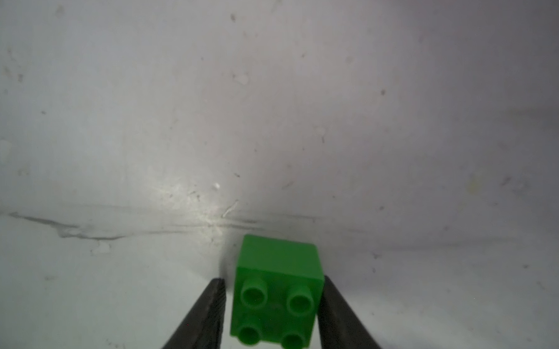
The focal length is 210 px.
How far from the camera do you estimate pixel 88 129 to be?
7.9 cm

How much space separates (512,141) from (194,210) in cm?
12.5

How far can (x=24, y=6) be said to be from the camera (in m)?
0.067

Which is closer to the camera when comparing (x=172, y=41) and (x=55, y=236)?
(x=172, y=41)

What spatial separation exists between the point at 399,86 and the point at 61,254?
0.160 metres

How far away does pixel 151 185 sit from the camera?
0.086 metres

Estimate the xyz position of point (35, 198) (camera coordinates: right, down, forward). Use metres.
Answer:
(-0.108, 0.010, 0.087)

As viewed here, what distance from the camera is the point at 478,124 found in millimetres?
80

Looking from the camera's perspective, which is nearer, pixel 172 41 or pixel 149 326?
pixel 172 41

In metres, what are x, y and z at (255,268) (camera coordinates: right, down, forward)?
(-0.009, 0.031, 0.075)

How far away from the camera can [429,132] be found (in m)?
0.081

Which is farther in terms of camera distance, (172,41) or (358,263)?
(358,263)

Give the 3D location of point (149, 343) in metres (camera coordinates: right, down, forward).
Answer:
(-0.069, 0.084, 0.110)

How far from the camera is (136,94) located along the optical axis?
75mm

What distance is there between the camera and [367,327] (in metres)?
0.106

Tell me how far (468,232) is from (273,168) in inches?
3.33

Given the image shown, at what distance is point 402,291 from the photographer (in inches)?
3.95

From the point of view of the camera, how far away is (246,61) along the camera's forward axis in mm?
73

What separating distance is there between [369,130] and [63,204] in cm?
13.2

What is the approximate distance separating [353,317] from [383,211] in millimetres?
39
